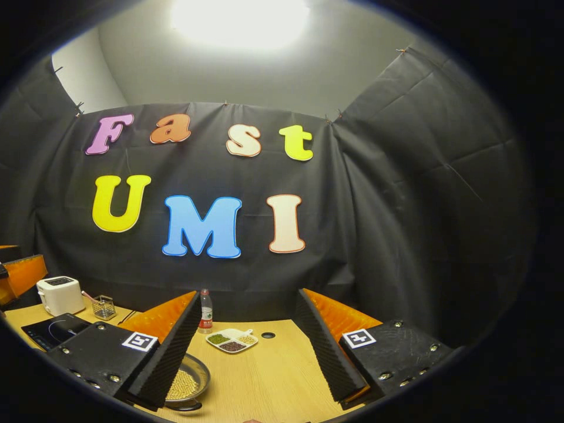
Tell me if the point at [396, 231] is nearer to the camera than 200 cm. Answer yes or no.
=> Yes.
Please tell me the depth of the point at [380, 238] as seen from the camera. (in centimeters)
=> 67.4
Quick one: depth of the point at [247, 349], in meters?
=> 0.467
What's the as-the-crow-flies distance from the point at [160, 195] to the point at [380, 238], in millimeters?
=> 985
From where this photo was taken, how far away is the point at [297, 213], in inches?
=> 35.1
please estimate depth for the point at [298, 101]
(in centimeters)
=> 206.7
